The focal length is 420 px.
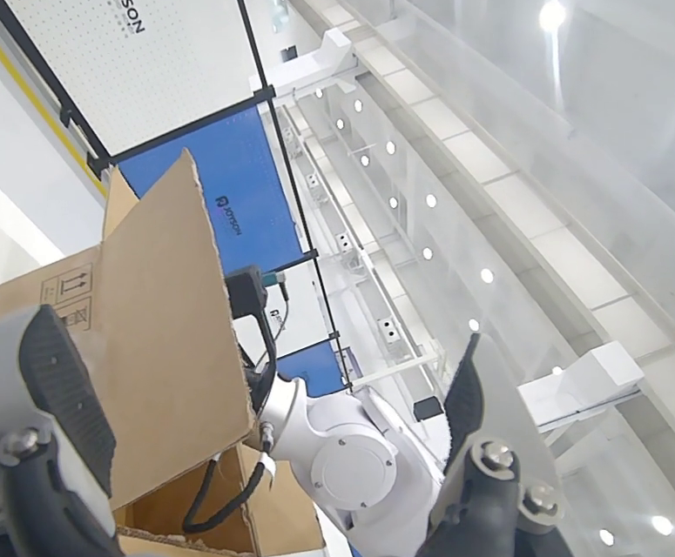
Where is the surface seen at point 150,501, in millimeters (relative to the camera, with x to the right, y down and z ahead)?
(-235, 285, 472)

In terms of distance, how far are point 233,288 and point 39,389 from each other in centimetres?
24.4

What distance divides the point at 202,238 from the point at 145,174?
2.631 metres

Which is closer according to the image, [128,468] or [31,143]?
[128,468]

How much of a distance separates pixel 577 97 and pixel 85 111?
5.043 meters

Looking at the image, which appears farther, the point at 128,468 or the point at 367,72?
the point at 367,72

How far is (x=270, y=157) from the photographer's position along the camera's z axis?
2783mm

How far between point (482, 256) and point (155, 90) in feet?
17.111

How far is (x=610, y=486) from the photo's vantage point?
5.221 meters

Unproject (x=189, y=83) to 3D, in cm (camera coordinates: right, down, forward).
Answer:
(-81.1, -108.4, 227.2)

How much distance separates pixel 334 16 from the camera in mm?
7519

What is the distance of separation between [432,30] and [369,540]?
727.9 centimetres

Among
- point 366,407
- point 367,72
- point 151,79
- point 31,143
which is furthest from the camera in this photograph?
point 367,72

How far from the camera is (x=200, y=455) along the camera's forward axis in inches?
7.16

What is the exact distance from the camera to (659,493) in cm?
462.4

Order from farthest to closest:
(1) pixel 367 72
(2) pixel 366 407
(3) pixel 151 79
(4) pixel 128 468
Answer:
(1) pixel 367 72, (3) pixel 151 79, (2) pixel 366 407, (4) pixel 128 468

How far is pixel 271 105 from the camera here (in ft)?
8.344

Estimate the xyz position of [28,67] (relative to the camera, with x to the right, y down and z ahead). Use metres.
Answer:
(-1.527, -1.072, 1.891)

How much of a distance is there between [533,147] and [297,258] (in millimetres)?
3746

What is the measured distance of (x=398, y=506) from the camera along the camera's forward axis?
344 millimetres

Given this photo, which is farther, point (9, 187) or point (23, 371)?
point (9, 187)

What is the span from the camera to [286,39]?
7.641 meters

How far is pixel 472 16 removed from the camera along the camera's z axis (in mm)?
5821
